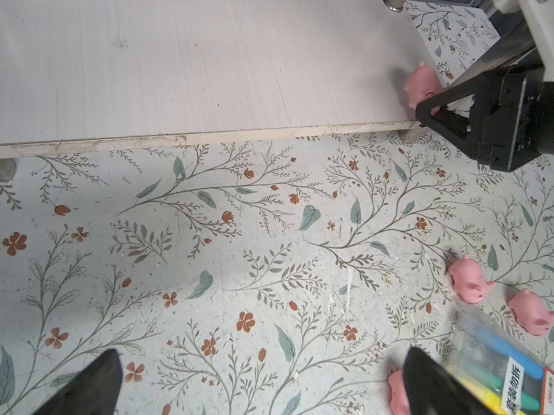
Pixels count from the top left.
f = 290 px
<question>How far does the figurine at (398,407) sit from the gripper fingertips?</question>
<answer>Approximately 229 mm</answer>
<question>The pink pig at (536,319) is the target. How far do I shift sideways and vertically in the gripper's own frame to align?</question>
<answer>Right by 310 mm / down by 165 mm</answer>
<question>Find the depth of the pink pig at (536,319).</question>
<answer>Approximately 319 mm</answer>
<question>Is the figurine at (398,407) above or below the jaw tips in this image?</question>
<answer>Below</answer>
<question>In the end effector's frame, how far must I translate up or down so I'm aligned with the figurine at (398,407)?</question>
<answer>Down by 174 mm</answer>
